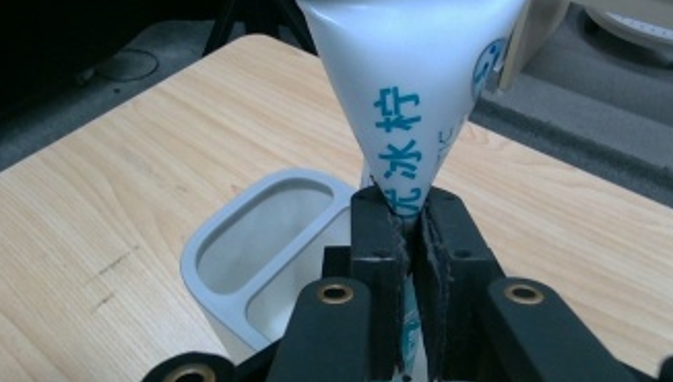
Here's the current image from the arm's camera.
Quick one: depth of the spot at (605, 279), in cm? about 29 centimetres
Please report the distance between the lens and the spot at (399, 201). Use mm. about 92 millimetres
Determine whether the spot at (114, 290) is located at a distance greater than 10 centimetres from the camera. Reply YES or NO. YES
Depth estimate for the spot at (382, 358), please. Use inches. about 3 inches
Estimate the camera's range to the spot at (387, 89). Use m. about 0.08 metres
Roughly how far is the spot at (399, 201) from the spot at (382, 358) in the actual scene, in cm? about 3 centimetres
